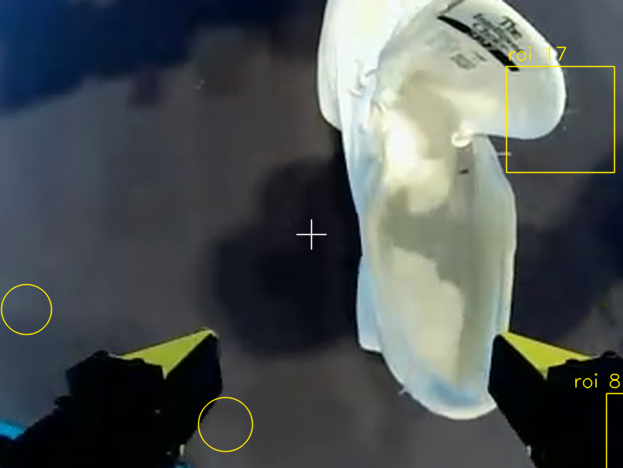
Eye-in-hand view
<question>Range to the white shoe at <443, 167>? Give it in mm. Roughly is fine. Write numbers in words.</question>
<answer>One hundred seventy-five millimetres</answer>
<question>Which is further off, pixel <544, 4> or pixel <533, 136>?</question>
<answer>Pixel <544, 4></answer>
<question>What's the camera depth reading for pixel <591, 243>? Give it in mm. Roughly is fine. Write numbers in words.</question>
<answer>Two hundred forty-nine millimetres</answer>
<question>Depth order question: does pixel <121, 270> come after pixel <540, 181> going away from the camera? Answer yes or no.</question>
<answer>Yes</answer>
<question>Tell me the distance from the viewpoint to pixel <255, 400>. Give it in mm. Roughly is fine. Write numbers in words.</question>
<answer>Two hundred eighty-nine millimetres</answer>
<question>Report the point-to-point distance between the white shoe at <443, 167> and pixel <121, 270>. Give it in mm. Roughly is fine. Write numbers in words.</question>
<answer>Two hundred sixty millimetres</answer>
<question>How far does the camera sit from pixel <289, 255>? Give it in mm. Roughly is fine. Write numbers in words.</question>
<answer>Two hundred seventy-five millimetres</answer>
